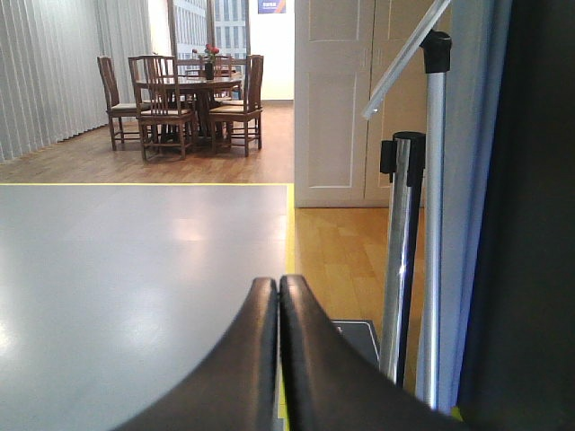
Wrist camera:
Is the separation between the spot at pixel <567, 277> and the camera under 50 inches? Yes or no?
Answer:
yes
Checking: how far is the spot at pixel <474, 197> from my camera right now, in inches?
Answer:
37.6 inches
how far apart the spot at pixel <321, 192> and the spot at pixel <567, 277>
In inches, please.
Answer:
88.1 inches
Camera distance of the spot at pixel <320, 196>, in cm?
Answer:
298.0 centimeters
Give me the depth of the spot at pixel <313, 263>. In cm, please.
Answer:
219.6 centimeters
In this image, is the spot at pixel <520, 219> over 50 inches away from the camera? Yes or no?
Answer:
no
